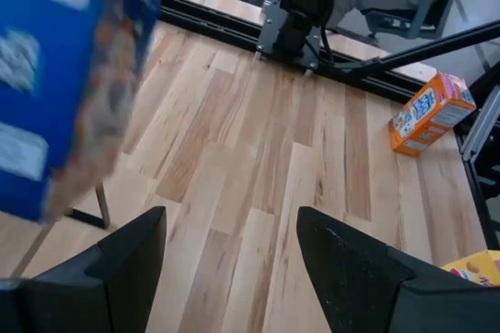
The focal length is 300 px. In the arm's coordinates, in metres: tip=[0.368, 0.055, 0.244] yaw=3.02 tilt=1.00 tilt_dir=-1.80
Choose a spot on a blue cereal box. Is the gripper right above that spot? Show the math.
Blue cereal box: pixel (38, 59)
Going straight down, the gripper lands at: (179, 332)
Error right in the image ≈ -0.065 m
Error up in the image ≈ 0.022 m
Image right, in the arm's axes = (cos(yaw), sin(yaw)) = (cos(3.02), sin(3.02)) = (-0.993, 0.121)
Image up, in the arm's axes = (-sin(yaw), cos(yaw)) = (-0.121, -0.993)
Move = error right * image right + error up * image up = -0.065 * (-0.993, 0.121) + 0.022 * (-0.121, -0.993) = (0.062, -0.030) m
Target = tip + move = (0.368, 0.055) + (0.062, -0.030) = (0.430, 0.025) m
Length of the move = sqrt(0.062^2 + (-0.030)^2) = 0.069 m
Lined up (within 0.02 m)? 0.069 >= 0.02, so no
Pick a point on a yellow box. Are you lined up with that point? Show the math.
Yellow box: pixel (479, 267)
Going straight down, the gripper lands at: (179, 332)
Error right in the image ≈ 0.287 m
Error up in the image ≈ 0.049 m
Image right, in the arm's axes = (cos(yaw), sin(yaw)) = (cos(3.02), sin(3.02)) = (-0.993, 0.121)
Image up, in the arm's axes = (-sin(yaw), cos(yaw)) = (-0.121, -0.993)
Move = error right * image right + error up * image up = 0.287 * (-0.993, 0.121) + 0.049 * (-0.121, -0.993) = (-0.291, -0.014) m
Target = tip + move = (0.368, 0.055) + (-0.291, -0.014) = (0.077, 0.041) m
Length of the move = sqrt((-0.291)^2 + (-0.014)^2) = 0.291 m
Lined up (within 0.02 m)? 0.291 >= 0.02, so no
